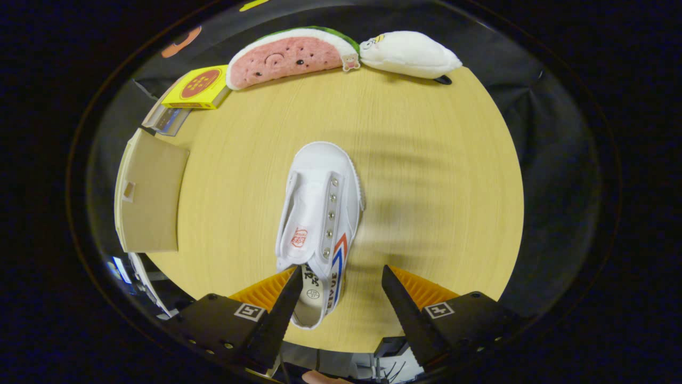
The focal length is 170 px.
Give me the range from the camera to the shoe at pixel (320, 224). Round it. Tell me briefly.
Depth: 0.15m.

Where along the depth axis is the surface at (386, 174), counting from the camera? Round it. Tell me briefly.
0.22m, roughly.

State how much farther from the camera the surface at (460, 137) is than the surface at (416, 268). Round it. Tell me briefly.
That's about 0.03m.

